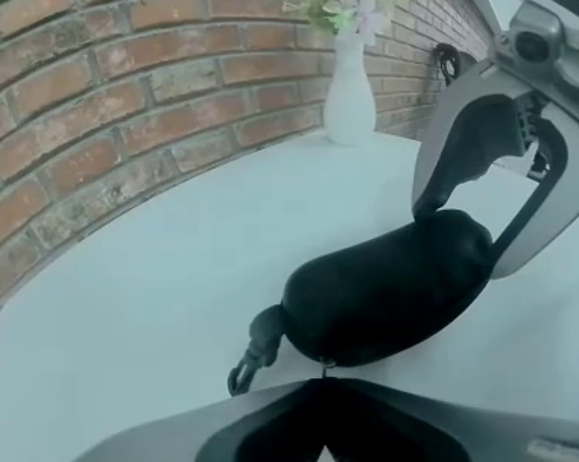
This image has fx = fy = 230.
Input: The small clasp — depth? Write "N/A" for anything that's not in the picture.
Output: 0.118m
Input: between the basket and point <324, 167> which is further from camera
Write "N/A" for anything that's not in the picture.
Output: N/A
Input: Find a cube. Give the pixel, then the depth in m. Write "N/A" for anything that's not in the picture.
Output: N/A
